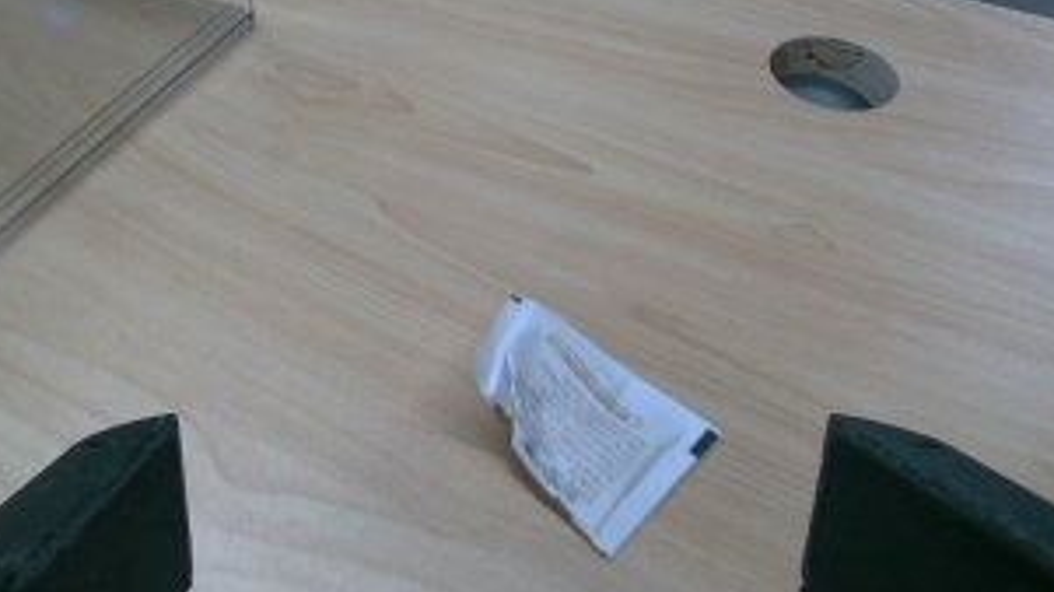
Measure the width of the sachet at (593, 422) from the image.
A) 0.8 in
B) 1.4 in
B
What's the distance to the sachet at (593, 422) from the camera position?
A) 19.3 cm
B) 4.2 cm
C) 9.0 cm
A
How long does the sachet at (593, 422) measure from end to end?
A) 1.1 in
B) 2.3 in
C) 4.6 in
B
